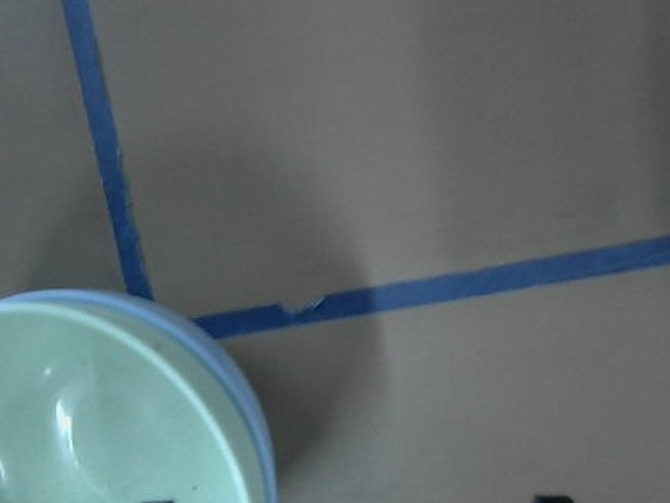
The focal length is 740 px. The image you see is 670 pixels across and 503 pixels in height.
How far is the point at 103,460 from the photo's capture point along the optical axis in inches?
11.31

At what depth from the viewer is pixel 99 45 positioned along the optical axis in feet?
0.87

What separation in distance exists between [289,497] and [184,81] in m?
0.16

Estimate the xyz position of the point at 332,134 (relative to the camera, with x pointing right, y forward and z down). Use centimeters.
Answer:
(-0.1, 26.2, -4.1)

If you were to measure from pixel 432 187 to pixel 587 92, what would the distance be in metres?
0.06

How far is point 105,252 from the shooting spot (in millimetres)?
279

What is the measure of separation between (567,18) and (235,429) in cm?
17.0

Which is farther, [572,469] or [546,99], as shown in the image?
[572,469]

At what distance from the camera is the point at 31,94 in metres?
0.27

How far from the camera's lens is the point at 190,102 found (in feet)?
0.87

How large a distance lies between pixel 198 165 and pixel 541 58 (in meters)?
0.12

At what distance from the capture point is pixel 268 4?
0.841ft

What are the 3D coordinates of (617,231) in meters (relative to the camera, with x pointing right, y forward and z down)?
(0.096, 0.256, -0.007)

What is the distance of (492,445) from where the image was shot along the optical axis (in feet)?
0.90

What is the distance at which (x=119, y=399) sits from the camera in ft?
0.92

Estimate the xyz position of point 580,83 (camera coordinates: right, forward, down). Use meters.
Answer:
(0.081, 0.249, -0.056)

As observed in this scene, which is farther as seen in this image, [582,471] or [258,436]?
[582,471]

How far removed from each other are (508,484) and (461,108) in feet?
0.45

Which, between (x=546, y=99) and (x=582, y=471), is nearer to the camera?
(x=546, y=99)

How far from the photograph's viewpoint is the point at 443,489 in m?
0.28

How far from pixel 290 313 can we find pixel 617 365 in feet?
0.38
